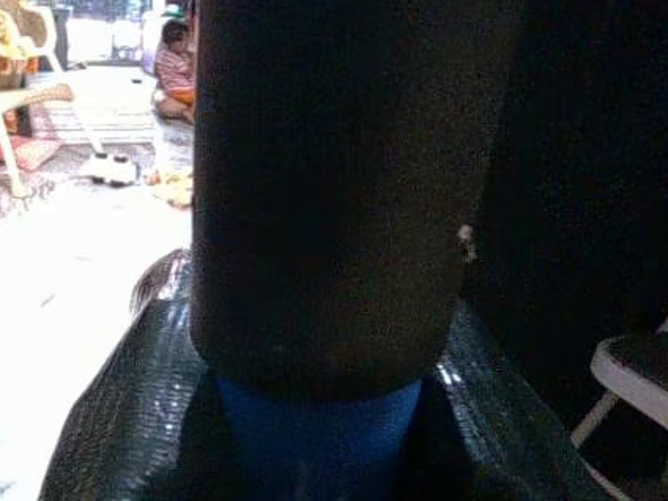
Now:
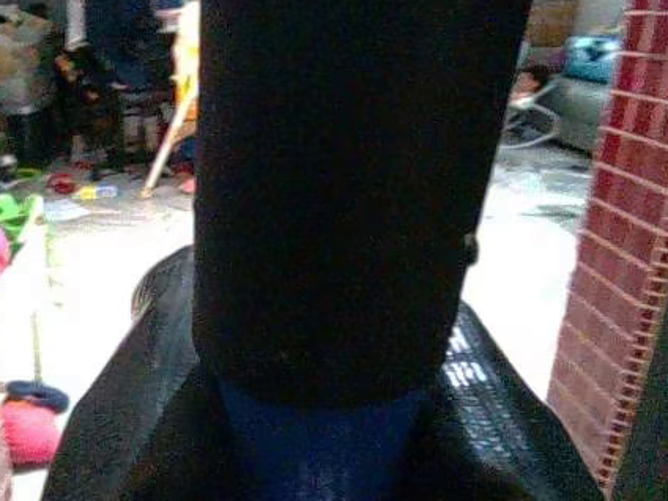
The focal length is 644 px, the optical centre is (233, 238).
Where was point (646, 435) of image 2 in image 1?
hidden
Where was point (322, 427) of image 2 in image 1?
on the gripper
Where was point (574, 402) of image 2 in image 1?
hidden
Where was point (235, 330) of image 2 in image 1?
on the gripper
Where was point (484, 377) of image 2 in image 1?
on the gripper
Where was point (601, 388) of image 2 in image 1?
hidden
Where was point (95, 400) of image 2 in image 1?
on the gripper
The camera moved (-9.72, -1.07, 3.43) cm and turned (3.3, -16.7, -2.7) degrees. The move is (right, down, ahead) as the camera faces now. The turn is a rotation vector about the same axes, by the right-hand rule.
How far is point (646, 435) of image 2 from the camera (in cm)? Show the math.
Match in image 1: hidden, so can't triangulate
Depth ≈ 86.2 cm
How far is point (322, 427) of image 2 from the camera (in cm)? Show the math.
Match in image 1: it moves with the camera, so can't triangulate
Depth ≈ 5.9 cm
